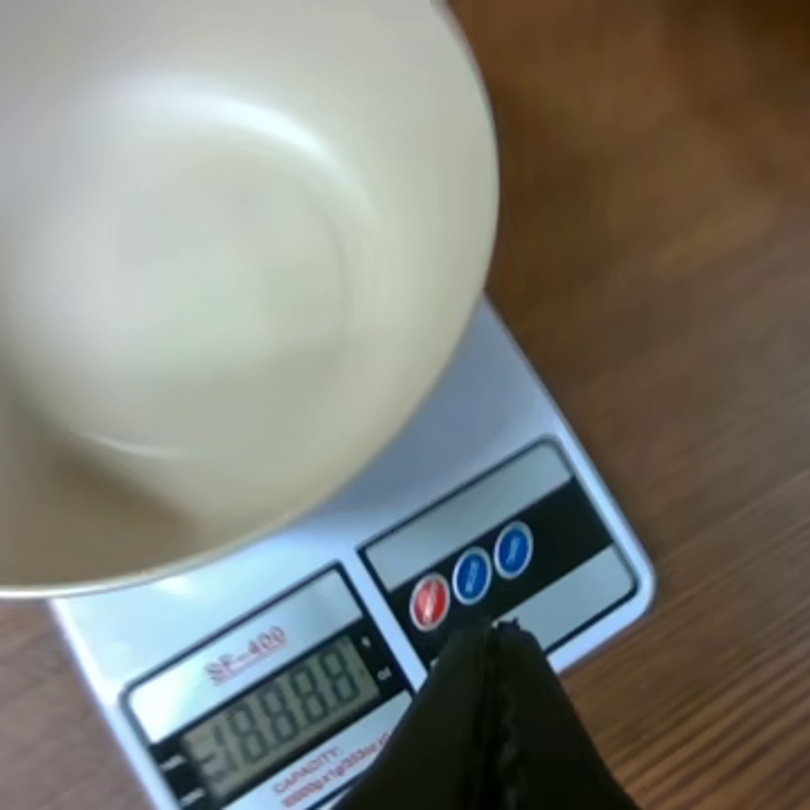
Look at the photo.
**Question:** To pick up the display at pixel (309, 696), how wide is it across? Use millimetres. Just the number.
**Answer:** 21

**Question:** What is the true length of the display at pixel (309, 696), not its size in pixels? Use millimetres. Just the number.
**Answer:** 51

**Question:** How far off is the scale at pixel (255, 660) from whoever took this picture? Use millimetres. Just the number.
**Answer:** 202

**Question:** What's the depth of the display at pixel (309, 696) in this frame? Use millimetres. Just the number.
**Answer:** 203

